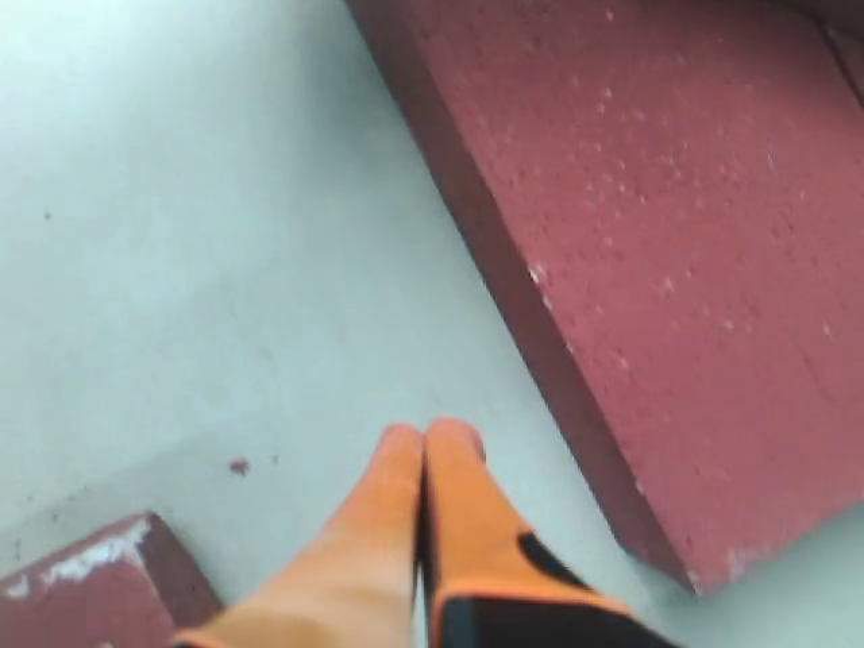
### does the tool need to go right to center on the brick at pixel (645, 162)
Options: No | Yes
Yes

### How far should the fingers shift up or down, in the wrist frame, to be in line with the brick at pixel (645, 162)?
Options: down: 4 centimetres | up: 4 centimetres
up: 4 centimetres

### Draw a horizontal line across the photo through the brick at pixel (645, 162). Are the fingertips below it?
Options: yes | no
yes

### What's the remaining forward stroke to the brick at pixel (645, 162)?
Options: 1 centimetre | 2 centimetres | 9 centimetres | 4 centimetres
9 centimetres

